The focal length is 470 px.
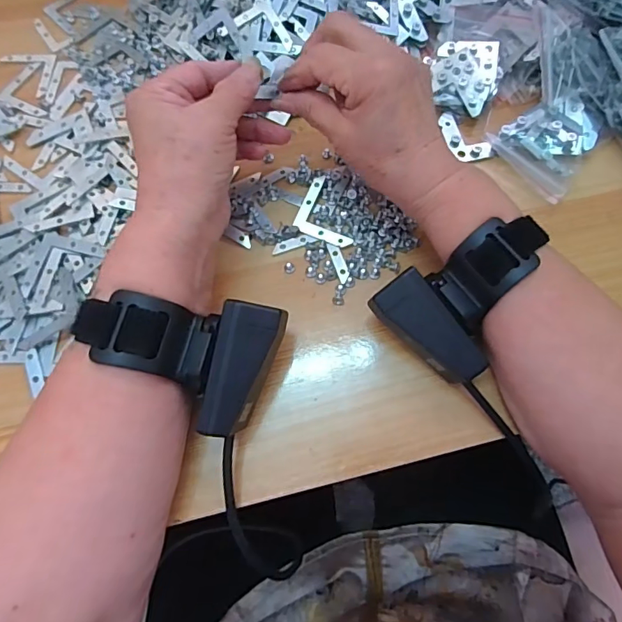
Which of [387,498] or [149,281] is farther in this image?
[387,498]

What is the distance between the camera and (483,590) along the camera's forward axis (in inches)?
14.62

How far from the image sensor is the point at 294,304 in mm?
307

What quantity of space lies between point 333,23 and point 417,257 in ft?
0.489

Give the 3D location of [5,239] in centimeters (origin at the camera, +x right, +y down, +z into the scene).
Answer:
(-19.9, -5.0, 33.5)

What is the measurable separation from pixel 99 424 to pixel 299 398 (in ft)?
0.342

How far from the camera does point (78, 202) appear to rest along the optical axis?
33.4 centimetres

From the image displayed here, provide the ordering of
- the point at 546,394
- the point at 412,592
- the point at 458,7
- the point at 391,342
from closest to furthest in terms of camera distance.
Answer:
the point at 546,394, the point at 391,342, the point at 458,7, the point at 412,592

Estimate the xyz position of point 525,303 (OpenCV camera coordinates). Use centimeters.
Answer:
(11.2, -0.4, 23.6)

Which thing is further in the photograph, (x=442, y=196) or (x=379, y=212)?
(x=379, y=212)

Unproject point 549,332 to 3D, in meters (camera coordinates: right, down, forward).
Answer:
(0.121, 0.011, 0.230)

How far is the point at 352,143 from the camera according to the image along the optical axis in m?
0.255

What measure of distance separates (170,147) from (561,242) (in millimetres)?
253

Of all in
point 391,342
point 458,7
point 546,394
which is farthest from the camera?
point 458,7

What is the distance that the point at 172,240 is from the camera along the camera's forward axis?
24.6 centimetres

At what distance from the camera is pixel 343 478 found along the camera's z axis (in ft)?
0.913

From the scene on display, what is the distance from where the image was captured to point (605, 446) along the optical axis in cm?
22.3

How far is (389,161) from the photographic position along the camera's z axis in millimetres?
250

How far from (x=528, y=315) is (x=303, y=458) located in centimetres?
14.7

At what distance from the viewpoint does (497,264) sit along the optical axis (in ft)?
0.778

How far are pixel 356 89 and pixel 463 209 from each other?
85mm

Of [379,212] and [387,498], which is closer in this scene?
[379,212]

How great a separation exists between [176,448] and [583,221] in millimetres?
292
